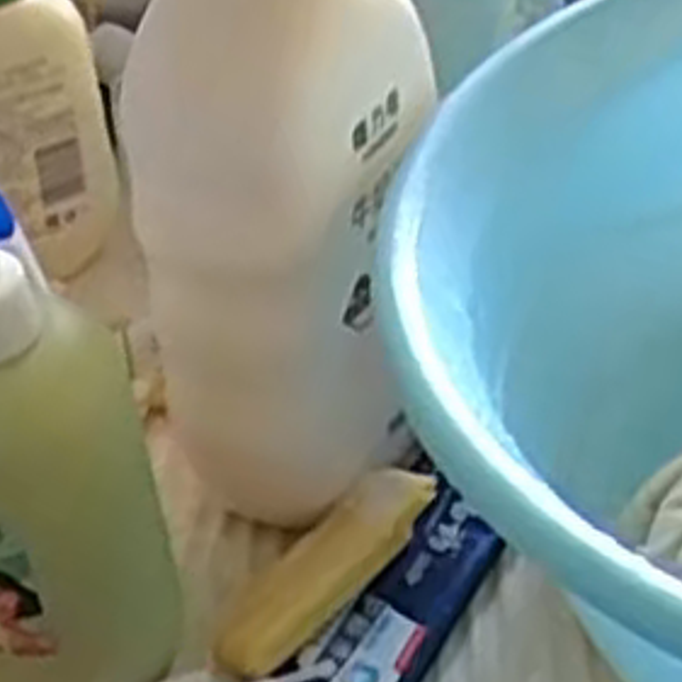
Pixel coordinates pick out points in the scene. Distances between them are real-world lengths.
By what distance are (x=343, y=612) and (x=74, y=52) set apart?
238 mm

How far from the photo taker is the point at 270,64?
458mm

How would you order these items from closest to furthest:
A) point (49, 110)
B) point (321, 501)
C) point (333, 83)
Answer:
1. point (333, 83)
2. point (321, 501)
3. point (49, 110)

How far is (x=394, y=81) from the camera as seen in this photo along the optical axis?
1.597 feet

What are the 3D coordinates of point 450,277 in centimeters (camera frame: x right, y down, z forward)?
(3.1, -1.8, 45.9)

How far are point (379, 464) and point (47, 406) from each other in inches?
5.49

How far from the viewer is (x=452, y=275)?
1.517ft

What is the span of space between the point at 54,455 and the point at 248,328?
84 millimetres

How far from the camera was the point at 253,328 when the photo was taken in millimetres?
483

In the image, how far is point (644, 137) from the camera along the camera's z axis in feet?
1.84

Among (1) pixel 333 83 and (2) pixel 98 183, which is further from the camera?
(2) pixel 98 183

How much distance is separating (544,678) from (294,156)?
6.90 inches

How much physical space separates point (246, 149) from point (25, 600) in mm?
145

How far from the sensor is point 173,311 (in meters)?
0.49

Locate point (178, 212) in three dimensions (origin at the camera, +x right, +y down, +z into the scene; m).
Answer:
(-0.050, -0.039, 0.480)

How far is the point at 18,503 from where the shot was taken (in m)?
0.43

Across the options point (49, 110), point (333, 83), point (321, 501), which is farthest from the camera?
point (49, 110)

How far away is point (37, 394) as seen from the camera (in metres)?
0.41

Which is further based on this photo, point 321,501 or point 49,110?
point 49,110

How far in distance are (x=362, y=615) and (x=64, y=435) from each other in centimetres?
12.8

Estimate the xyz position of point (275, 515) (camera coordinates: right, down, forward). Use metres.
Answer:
(-0.022, 0.059, 0.537)

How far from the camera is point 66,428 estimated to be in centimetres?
42.3
